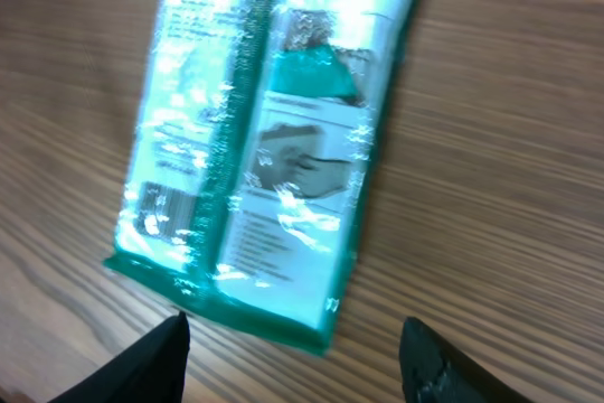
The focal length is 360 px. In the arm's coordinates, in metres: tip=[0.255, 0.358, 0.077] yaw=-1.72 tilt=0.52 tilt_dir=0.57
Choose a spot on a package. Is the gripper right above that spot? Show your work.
Package: at (271, 71)
Where the gripper would land: (358, 265)
Offset right in the image ≈ -0.041 m
Offset up in the image ≈ 0.094 m
Image right, in the arm's axes = (cos(yaw), sin(yaw)) = (cos(-1.72), sin(-1.72)) = (-0.149, -0.989)
Image up, in the arm's axes = (-sin(yaw), cos(yaw)) = (0.989, -0.149)
Move = offset right × image right + offset up × image up = -0.041 × (-0.149, -0.989) + 0.094 × (0.989, -0.149) = (0.099, 0.027) m
Goal = tip + move = (0.255, 0.358) + (0.099, 0.027) = (0.354, 0.385) m
Length of the move = √(0.099² + 0.027²) = 0.103 m
Lined up (within 0.02 m)? 0.103 ≥ 0.02, so no
